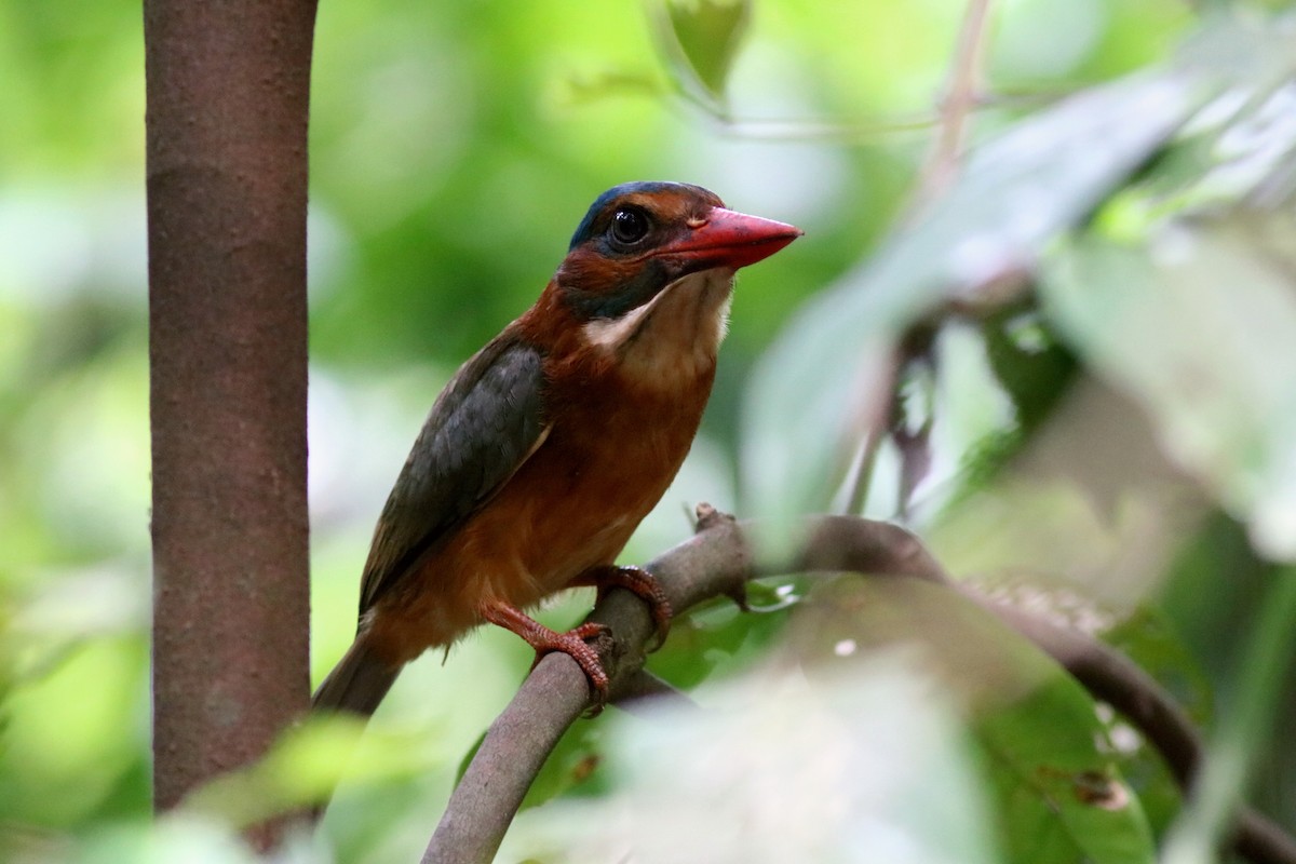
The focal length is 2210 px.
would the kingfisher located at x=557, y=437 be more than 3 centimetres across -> Yes
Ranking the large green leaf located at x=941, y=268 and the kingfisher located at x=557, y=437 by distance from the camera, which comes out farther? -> The kingfisher
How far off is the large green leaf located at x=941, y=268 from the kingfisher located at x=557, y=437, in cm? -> 19.7 centimetres
